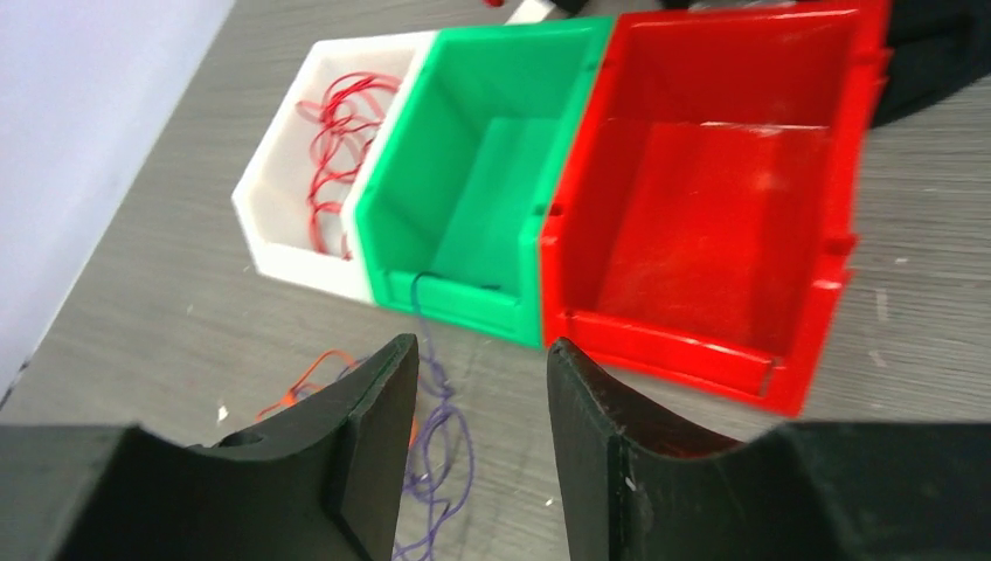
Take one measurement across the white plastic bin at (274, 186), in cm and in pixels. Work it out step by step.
Actual size ≈ 18.5 cm
Opposite edges: (294, 283), (351, 39)
Apparent size = √((351 − 294)² + (283 − 39)²) = 251 px
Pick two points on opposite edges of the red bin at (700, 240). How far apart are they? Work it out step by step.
Actual size ≈ 12.1 cm
Opposite edges: (578, 133), (849, 212)
Apparent size = √((849 − 578)² + (212 − 133)²) = 282 px
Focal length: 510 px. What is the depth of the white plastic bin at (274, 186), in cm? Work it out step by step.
Depth = focal length × actual size / apparent size = 510 × 18.5 / 251 = 37.6 cm
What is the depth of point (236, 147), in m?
0.53
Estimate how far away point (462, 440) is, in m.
0.30
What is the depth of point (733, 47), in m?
0.25
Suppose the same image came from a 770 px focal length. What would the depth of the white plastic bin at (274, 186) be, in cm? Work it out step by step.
Depth = focal length × actual size / apparent size = 770 × 18.5 / 251 = 56.8 cm
